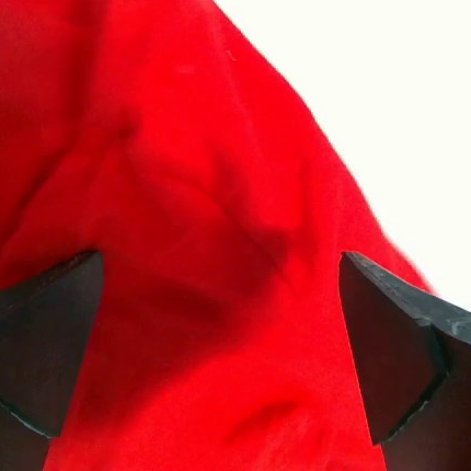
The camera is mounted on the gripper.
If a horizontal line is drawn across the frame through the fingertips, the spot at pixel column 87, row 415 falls below it.
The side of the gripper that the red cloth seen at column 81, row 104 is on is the left.
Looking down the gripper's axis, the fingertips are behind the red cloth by 1 inch.
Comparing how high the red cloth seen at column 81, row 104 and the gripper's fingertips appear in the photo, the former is higher.
